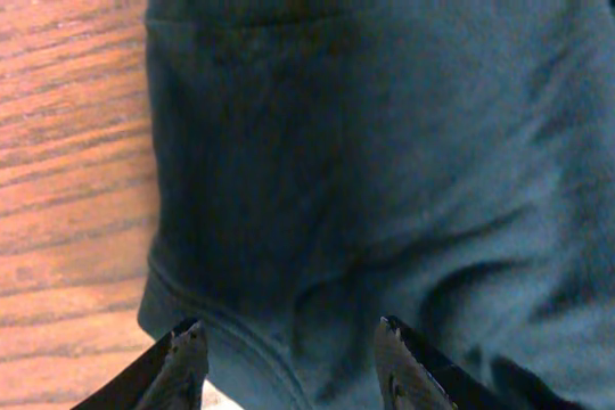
**Question:** fingertips—the dark cloth @ (403, 146) distance? A rough figure will do.
**Answer:** 64mm

